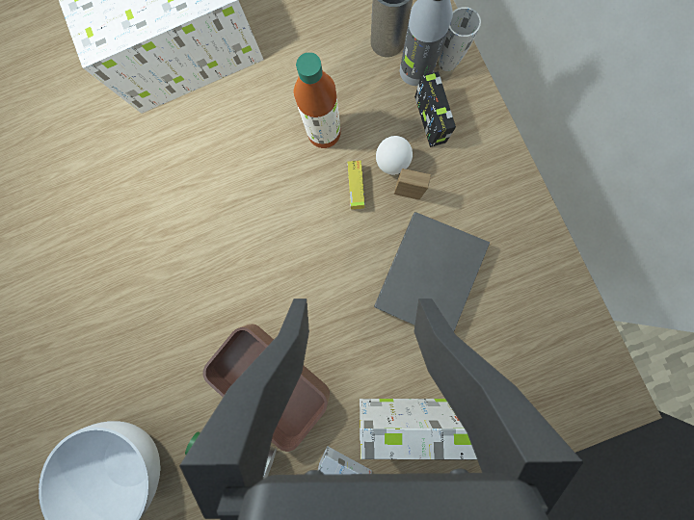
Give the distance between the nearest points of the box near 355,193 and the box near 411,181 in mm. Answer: 50 mm
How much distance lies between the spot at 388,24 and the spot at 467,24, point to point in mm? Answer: 121 mm
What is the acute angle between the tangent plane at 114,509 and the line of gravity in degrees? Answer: 41°
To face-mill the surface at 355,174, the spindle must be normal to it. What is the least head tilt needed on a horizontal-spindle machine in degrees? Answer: 90°
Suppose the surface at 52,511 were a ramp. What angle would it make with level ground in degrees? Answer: 86°
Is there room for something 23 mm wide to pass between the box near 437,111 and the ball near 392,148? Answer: Yes
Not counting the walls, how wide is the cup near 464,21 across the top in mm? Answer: 42 mm
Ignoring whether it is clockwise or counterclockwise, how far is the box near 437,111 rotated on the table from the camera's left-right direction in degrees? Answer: 75°
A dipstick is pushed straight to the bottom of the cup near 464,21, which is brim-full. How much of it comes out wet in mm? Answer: 69 mm
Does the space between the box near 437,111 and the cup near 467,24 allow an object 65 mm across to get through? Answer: No
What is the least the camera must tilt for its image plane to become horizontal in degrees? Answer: 5°
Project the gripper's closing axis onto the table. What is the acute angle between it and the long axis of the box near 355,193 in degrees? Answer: 86°
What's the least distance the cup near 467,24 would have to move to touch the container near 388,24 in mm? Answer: 58 mm
